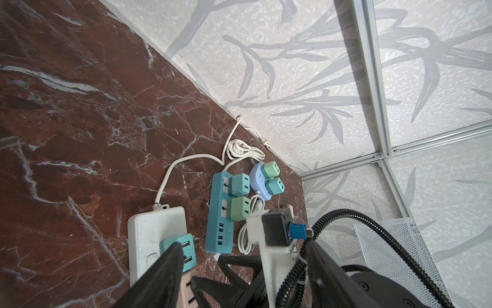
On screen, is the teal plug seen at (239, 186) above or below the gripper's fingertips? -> above
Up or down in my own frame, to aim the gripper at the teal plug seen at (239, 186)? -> down
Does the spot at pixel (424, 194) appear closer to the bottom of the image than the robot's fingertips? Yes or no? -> no
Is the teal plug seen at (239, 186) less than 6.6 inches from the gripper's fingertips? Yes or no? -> no
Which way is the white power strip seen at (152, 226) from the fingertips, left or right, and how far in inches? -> left by 5.2
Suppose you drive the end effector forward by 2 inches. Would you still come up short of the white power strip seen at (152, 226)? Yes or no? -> yes
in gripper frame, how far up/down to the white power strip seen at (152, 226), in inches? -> down by 4.5
